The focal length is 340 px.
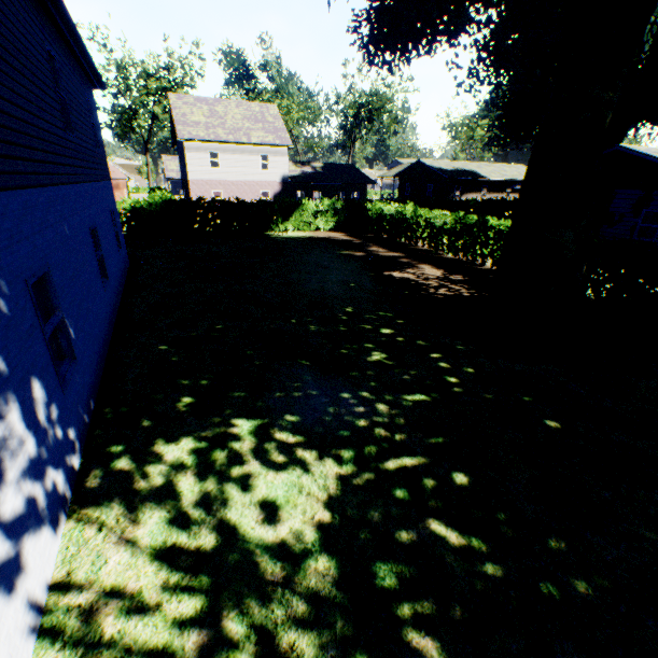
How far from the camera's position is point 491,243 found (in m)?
15.8

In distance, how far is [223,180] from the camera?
34.9m

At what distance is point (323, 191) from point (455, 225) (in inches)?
1007

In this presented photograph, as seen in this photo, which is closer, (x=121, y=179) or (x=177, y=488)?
(x=177, y=488)

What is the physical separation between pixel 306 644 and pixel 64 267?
6120 millimetres

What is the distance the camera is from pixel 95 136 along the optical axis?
12052 mm

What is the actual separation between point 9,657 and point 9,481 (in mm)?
1258

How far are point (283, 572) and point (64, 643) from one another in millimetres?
1917

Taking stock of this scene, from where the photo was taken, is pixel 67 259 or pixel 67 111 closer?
pixel 67 259

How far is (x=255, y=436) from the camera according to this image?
537 centimetres

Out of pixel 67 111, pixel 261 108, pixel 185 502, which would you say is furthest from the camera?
pixel 261 108

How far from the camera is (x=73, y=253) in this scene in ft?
20.7

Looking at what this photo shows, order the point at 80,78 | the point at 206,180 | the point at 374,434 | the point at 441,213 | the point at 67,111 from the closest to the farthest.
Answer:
1. the point at 374,434
2. the point at 67,111
3. the point at 80,78
4. the point at 441,213
5. the point at 206,180

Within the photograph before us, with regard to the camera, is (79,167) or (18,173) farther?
(79,167)

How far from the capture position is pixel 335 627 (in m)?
3.09

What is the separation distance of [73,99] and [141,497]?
10.1 meters

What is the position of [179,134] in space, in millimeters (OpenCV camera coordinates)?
(-13908, -18122, 32113)

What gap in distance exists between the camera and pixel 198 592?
3.32 meters

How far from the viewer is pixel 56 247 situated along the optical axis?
5.35 metres

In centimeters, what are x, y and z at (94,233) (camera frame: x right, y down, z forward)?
(-614, -251, 900)

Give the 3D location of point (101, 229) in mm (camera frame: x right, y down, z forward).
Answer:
(-6464, -2817, 9790)

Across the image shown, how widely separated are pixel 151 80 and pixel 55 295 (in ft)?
168

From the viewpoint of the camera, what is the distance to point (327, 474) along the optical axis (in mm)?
4714
